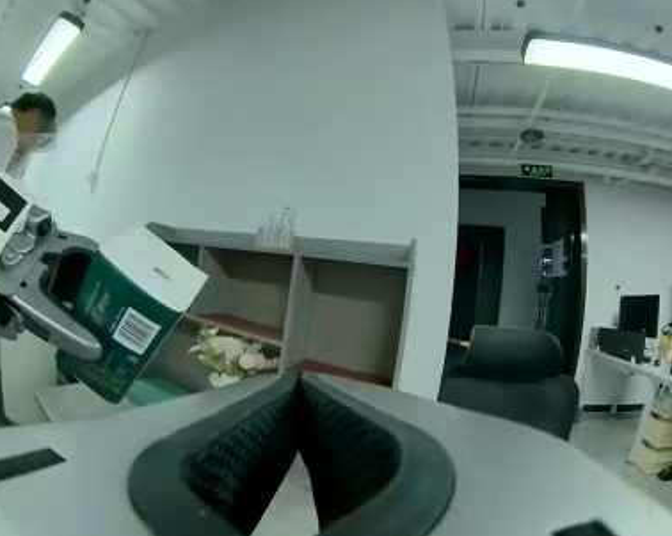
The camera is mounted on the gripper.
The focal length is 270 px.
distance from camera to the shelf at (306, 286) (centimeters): 69
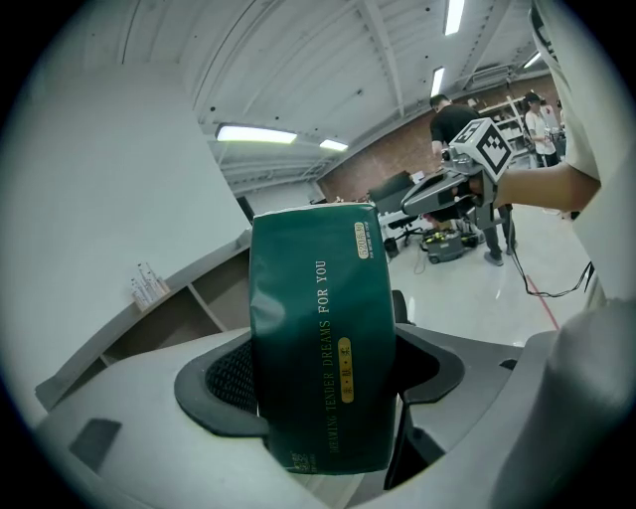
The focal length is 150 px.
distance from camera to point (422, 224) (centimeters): 289
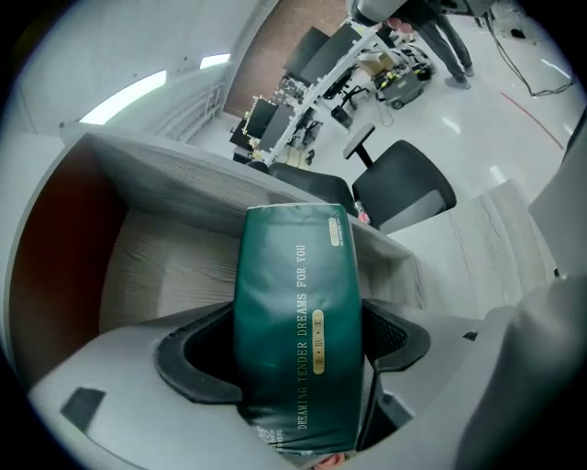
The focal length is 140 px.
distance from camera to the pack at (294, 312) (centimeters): 7
